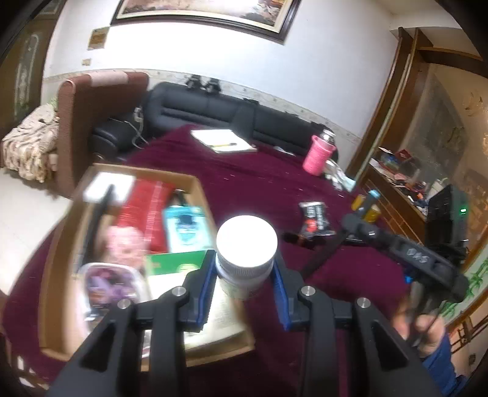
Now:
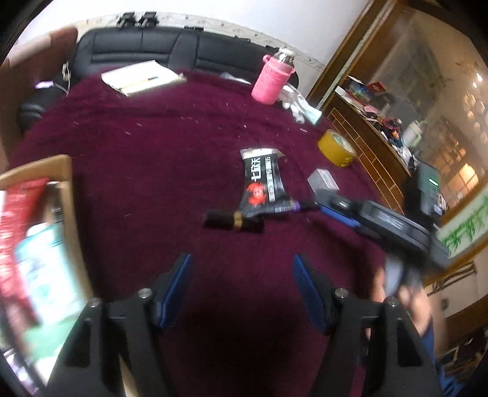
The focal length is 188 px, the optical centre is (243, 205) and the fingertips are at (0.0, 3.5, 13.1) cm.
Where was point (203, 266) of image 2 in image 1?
[281, 260]
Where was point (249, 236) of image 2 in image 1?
[306, 250]
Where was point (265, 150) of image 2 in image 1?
[316, 202]
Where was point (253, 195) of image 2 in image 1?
[309, 225]
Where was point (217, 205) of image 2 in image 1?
[286, 229]
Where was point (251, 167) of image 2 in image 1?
[307, 211]
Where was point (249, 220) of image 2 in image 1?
[306, 239]
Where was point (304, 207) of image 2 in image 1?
[342, 236]
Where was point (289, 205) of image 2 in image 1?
[332, 233]
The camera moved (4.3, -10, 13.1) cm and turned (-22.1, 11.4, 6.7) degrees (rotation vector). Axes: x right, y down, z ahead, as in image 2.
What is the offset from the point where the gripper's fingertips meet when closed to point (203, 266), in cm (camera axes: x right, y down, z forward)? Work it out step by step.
Match in image 1: (281, 260)
Lens distortion: small
Without the rotation = (281, 260) rotated by (22.1, -11.4, -6.7) degrees = (244, 183)
Shift in y = 183 - 266 = -83 px
Pixels from centre = 183 - 205 = -22 px
Depth = (focal length * move down - pixels from centre * move ahead) / shift = (188 * (-10) - (-22) * 13.1) / (-83) = (-1880 - (-288.2)) / (-83) = -1591.8 / (-83) = 19.2 cm
Right of the camera: about -4.3 cm
Down from the camera: about 6.5 cm
Offset = (right, down, depth) - fingertips = (-4.3, 6.5, 19.2) - (0.0, 3.5, 13.1) = (-4.3, 3.0, 6.1) cm
Would the fingertips close on that exact spot? no
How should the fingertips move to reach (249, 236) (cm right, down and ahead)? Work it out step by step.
Match in image 1: (306, 250)
Lens distortion: small
Without the rotation = (306, 250) rotated by (22.1, -11.4, -6.7) degrees = (266, 171)
Shift in y = 171 - 236 = -65 px
Pixels from centre = 171 - 205 = -34 px
Depth = (focal length * move down - pixels from centre * move ahead) / shift = (188 * (-10) - (-34) * 13.1) / (-65) = (-1880 - (-445.4)) / (-65) = -1434.6 / (-65) = 22.1 cm
Right of the camera = (x - centre x) * depth / focal length = (249 - 243) * 22.1 / 188 = 0.7 cm
Down from the camera = (y - centre y) * depth / focal length = (236 - 205) * 22.1 / 188 = 3.6 cm
Offset = (right, down, depth) - fingertips = (0.7, 3.6, 22.1) - (0.0, 3.5, 13.1) = (0.7, 0.1, 9.0) cm
Would the fingertips close on that exact spot? no
